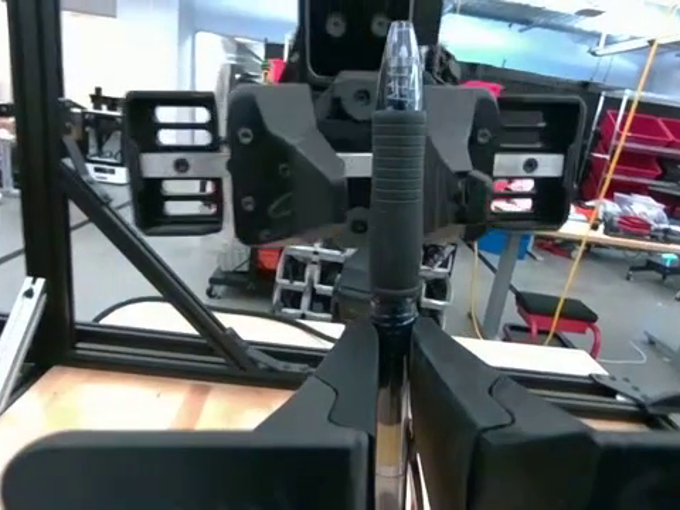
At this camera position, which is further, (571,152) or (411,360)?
(571,152)

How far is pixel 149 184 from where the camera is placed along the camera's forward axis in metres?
0.18

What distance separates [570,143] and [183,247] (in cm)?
336.0

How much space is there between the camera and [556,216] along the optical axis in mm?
196

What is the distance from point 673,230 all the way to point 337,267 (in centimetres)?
168.6

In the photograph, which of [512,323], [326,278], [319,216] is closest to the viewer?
[319,216]

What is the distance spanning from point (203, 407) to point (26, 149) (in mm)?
312

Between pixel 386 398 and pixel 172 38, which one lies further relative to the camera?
pixel 172 38

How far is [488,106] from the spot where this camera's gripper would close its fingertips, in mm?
107

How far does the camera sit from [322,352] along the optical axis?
581mm

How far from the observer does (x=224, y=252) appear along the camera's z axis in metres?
2.78

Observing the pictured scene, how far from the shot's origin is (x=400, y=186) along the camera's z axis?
9.0cm

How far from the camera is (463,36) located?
4550mm

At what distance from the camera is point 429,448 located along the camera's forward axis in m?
0.08

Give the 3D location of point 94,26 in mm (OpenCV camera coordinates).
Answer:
(-2530, -2354, 4678)

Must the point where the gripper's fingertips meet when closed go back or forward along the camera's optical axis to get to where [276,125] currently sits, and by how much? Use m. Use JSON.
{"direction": "forward", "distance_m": 0.046}

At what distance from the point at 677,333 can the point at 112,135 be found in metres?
5.33

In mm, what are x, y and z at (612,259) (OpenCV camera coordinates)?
(2732, 51, 4516)

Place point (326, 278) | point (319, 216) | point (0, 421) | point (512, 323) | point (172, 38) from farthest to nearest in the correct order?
1. point (172, 38)
2. point (512, 323)
3. point (326, 278)
4. point (0, 421)
5. point (319, 216)

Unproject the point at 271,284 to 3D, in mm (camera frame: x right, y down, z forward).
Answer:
(-377, 160, 2513)

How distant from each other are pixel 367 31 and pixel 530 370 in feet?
1.80

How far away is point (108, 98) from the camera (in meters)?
4.84

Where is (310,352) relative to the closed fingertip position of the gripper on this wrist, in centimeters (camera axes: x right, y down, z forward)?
(-4.8, 10.4, 47.0)

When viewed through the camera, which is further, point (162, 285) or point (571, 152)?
point (162, 285)

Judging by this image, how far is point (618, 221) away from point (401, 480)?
8.327ft

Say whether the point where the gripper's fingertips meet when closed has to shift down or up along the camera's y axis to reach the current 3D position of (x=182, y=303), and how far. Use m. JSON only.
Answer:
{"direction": "down", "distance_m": 0.035}

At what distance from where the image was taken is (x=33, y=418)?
0.44 metres
